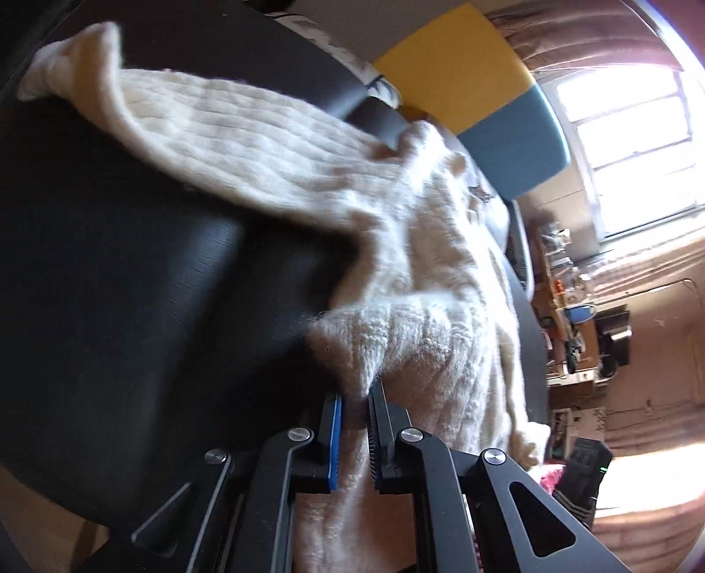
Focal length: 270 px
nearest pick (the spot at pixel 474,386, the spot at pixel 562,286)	spot at pixel 474,386
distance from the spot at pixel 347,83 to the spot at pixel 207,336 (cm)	39
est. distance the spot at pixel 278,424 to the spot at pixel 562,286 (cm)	160
